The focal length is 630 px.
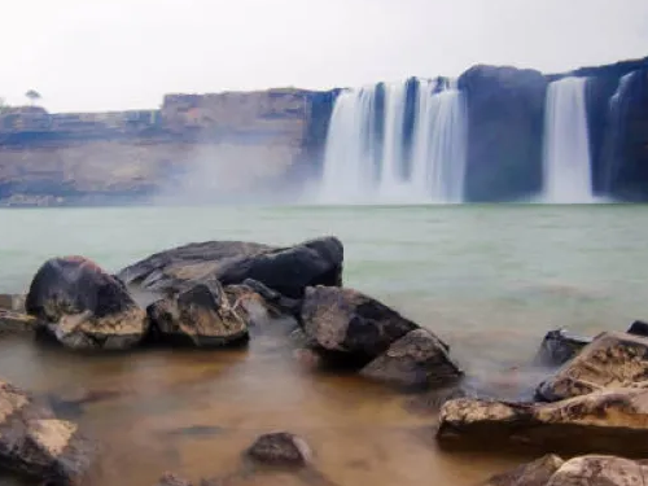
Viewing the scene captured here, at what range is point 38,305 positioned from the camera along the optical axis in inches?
262

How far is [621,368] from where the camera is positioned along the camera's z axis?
423 centimetres

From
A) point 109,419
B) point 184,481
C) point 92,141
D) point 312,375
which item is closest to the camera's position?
point 184,481

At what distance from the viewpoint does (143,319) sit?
19.6 feet

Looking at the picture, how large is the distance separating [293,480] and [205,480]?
45cm

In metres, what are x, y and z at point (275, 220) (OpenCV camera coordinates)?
(-2.54, -1.12, 32.50)

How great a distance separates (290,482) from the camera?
310 centimetres

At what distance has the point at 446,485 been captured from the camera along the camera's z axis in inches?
124

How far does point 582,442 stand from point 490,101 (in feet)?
143

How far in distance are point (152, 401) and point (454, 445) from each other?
6.93 feet

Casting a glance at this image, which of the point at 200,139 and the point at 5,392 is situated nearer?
the point at 5,392

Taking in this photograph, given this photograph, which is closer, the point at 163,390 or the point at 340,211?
the point at 163,390

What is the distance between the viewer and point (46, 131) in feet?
193

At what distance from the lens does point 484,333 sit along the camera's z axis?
685cm

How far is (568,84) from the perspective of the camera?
138 feet

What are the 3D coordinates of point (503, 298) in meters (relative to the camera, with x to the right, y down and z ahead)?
(2.56, 0.81, 9.14)

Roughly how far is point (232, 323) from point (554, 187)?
4143 cm

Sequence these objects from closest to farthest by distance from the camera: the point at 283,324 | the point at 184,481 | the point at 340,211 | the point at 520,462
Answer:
1. the point at 184,481
2. the point at 520,462
3. the point at 283,324
4. the point at 340,211

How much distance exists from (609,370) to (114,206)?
6195cm

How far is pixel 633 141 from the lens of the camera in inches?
1690

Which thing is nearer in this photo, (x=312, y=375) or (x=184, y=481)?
(x=184, y=481)

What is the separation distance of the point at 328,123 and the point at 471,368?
48032 millimetres

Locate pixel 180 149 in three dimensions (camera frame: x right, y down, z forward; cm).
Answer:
(-1371, -888, 5979)
